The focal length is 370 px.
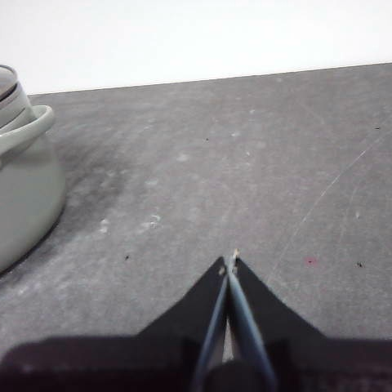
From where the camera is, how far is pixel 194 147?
500 millimetres

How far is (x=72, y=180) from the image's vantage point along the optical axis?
0.477 m

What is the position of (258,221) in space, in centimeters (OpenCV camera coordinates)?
(5.8, 2.4, 34.0)

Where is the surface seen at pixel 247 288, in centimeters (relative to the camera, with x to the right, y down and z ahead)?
(1.4, 2.6, 10.2)

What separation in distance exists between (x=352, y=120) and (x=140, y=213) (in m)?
0.311

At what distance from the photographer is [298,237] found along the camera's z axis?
313 mm

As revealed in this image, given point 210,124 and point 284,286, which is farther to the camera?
point 210,124

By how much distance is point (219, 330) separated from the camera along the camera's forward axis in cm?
10.5

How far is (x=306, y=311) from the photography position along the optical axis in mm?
250

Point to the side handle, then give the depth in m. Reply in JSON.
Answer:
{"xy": [15, 134], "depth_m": 0.287}

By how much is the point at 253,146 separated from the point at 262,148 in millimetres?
13

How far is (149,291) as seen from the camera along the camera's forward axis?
29.3 centimetres

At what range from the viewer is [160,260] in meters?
0.321

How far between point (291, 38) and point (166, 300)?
1.914ft

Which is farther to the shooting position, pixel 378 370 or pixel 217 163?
pixel 217 163

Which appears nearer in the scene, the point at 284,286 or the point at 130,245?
the point at 284,286

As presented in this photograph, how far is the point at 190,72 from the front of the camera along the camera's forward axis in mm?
764

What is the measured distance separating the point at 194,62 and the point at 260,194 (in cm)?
46.5
